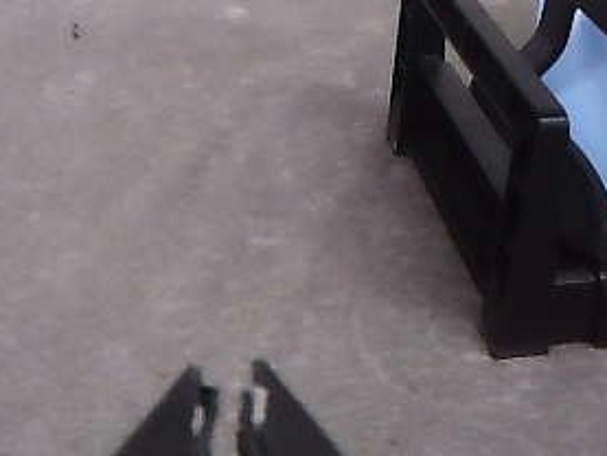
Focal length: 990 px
- Where along the depth axis is the spot at pixel (204,101), counting from the camera? Report lengths in centimetres. A rough figure will do. Say it as you would aloud.
- Forty centimetres
- Can you tell how much farther the camera is from the spot at pixel (367,345) than from the spot at pixel (185,432)? Report lengths in centimetres. A rough figure will do. Say it as you would aloud.
- Nineteen centimetres
- camera to the spot at pixel (570,310) distance pls
Report lengths in centimetres. A rough figure will do. Say it as you would aloud.
- Twenty-nine centimetres
- How much distance separates the camera from the spot at pixel (158,226)? Report lengths in centimetres. A rough figure will do. Say it as you would aloud.
- Thirty-four centimetres
